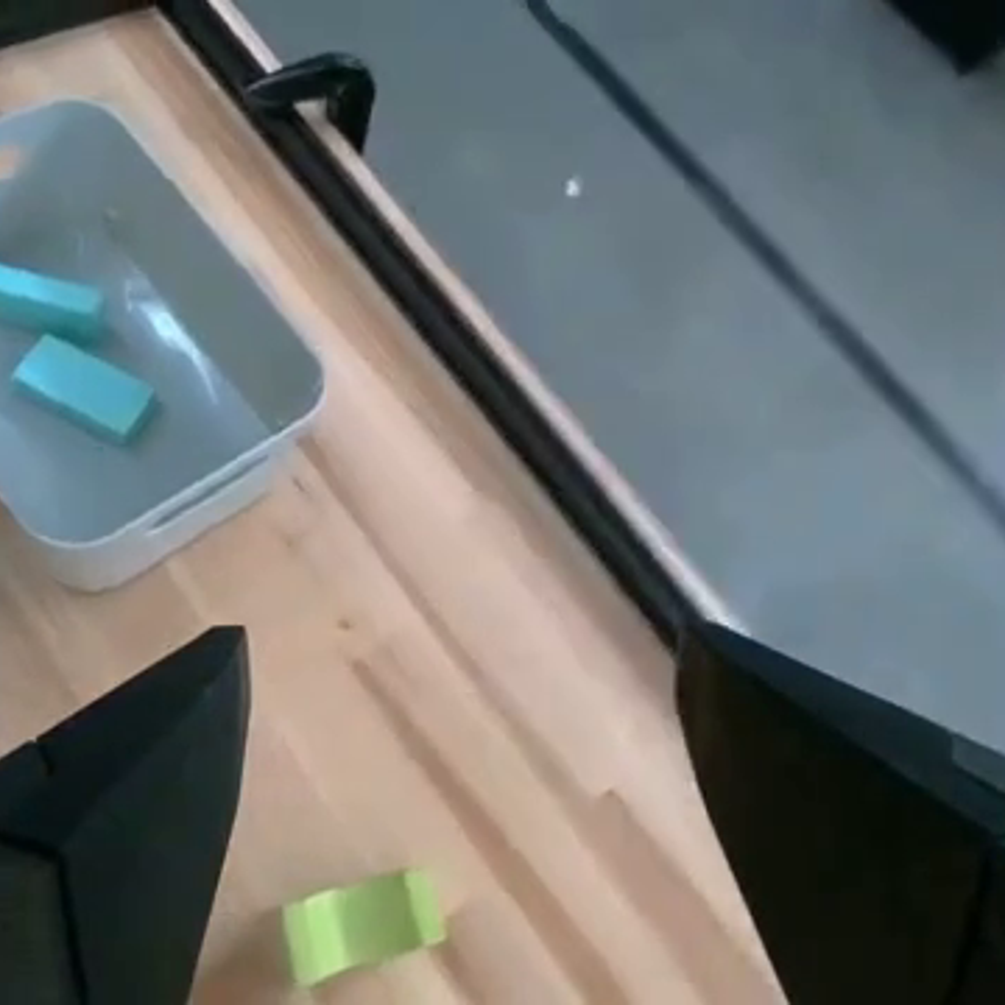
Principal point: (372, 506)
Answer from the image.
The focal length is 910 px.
Assuming the axes x right, y down, z forward, what is the location of the lime green bar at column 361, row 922 in inches relative to the camera? (-0.5, 6.7, 14.4)
